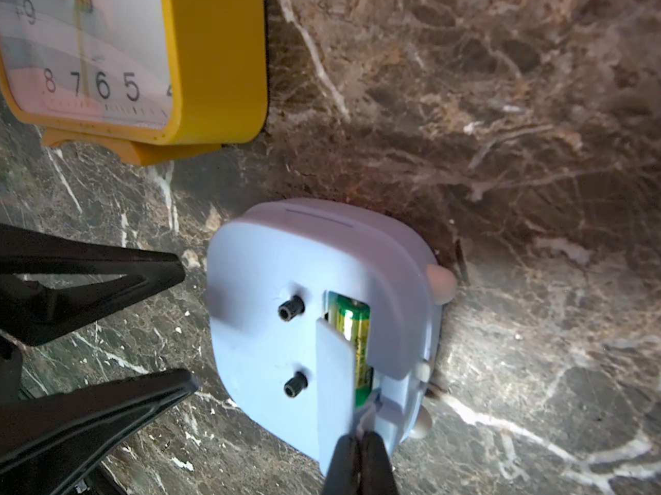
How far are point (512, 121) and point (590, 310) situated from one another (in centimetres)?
6.2

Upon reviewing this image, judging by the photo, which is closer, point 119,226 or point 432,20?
point 432,20

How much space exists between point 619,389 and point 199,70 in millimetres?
172

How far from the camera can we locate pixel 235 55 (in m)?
0.132

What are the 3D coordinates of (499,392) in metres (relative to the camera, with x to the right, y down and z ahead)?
(0.066, 0.053, 0.129)

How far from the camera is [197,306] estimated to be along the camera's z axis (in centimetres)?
22.6

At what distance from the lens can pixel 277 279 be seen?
0.121m

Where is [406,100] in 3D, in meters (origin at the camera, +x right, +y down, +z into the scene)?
(0.027, -0.048, 0.120)

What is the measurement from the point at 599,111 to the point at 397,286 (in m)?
0.072

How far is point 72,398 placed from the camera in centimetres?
10.8

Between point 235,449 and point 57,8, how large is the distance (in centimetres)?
25.6

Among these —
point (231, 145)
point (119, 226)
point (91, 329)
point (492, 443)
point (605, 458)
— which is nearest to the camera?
point (605, 458)

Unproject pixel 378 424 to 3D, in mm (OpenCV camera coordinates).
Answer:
(16, 54, 112)

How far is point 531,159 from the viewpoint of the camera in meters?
0.103

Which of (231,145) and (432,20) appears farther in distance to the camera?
(231,145)

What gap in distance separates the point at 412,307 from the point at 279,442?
16.0 centimetres

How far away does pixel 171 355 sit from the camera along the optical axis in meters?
0.263

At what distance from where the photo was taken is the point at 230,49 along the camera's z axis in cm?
13.0

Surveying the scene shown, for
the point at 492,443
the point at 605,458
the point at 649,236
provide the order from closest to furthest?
the point at 649,236
the point at 605,458
the point at 492,443

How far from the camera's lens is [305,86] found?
14.0 centimetres

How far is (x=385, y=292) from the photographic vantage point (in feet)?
0.328

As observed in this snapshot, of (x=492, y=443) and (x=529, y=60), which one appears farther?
(x=492, y=443)
